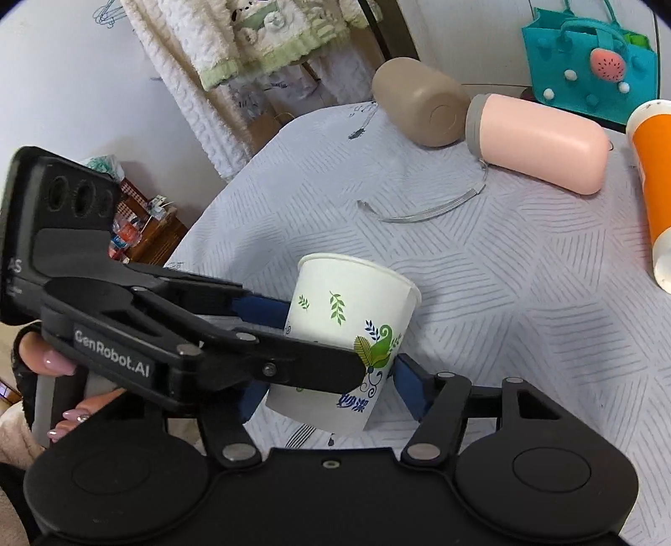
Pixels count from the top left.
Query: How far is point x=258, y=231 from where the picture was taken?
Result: 306mm
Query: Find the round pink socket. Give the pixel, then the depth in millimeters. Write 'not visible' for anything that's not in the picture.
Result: not visible
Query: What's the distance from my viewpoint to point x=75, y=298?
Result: 82mm
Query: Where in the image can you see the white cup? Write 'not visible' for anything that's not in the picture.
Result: x=348, y=328
